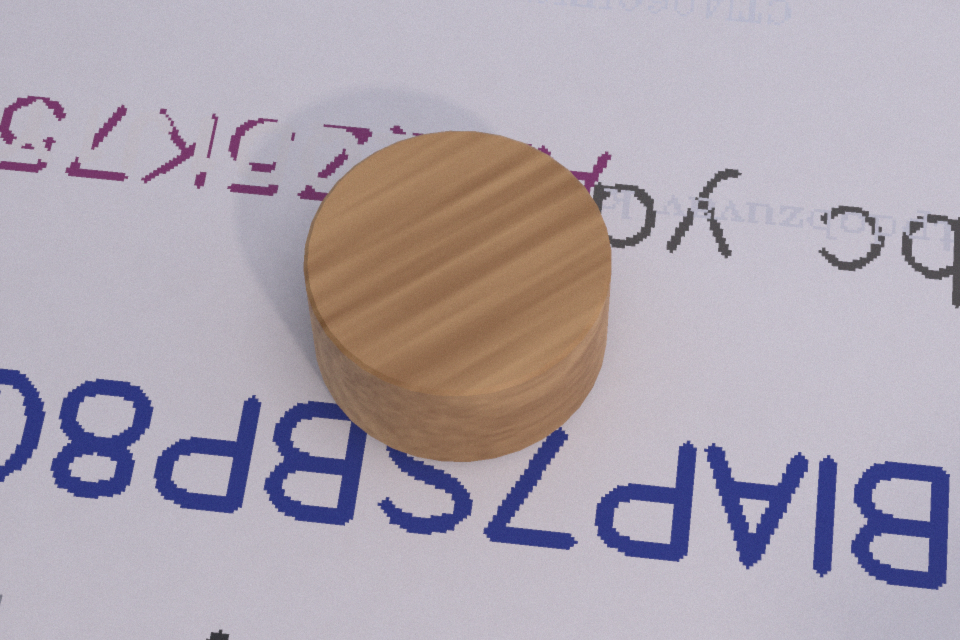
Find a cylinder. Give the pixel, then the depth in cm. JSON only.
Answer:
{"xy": [458, 294], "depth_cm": 42.9}

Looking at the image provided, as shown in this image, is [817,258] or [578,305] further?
[817,258]

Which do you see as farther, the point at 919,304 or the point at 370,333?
the point at 919,304

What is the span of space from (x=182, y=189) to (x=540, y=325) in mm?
88

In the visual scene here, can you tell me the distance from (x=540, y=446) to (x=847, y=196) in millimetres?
81

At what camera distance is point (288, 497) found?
44.1cm

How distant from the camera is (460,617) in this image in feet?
1.407

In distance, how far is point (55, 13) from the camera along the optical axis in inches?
19.46

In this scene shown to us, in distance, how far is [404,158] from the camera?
17.44 inches

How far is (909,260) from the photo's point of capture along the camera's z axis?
0.463 m

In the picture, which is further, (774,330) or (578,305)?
(774,330)

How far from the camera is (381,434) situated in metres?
0.442

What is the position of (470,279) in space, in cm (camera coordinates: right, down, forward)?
(-0.2, -0.7, 43.0)

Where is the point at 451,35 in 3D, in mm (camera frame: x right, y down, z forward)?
(-6, -58, 490)

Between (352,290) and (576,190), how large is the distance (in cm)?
4.5

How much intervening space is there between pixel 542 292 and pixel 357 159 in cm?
6.5

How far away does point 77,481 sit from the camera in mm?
443

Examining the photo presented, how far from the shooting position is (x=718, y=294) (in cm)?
46.0
